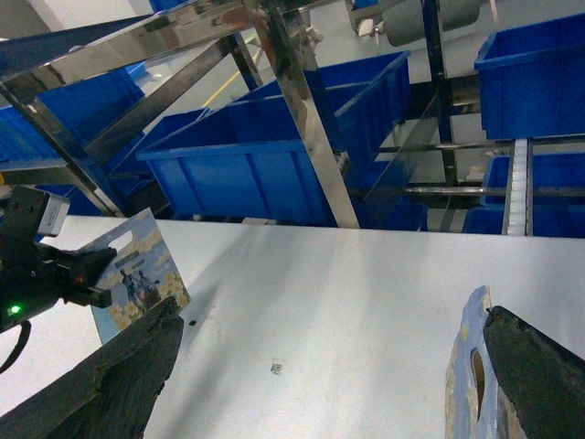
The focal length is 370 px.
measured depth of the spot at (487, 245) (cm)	46
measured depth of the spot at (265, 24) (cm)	37
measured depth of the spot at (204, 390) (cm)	45
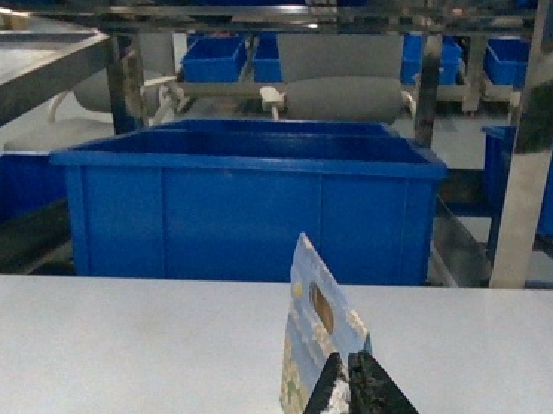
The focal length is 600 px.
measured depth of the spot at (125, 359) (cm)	54
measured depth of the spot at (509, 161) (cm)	60
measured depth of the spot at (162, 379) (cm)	52
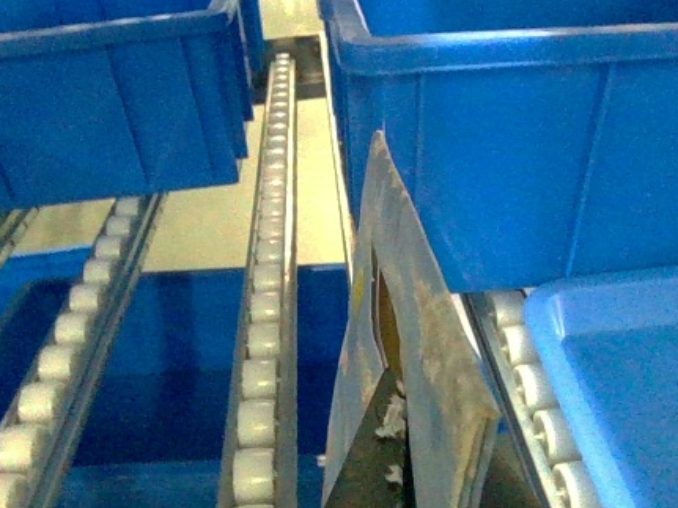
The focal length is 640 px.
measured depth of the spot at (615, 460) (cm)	29
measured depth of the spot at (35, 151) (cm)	59
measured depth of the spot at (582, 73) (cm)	33
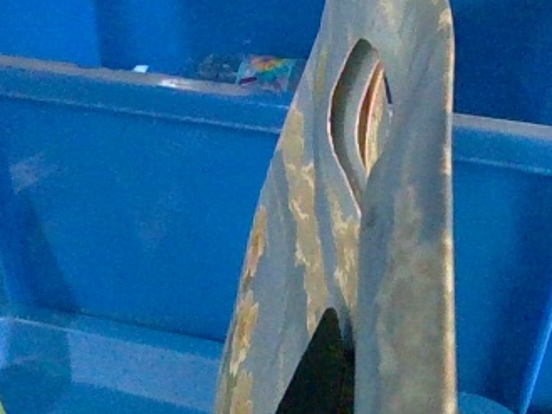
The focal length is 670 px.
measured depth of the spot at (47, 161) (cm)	33
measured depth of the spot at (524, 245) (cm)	28
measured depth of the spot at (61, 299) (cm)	39
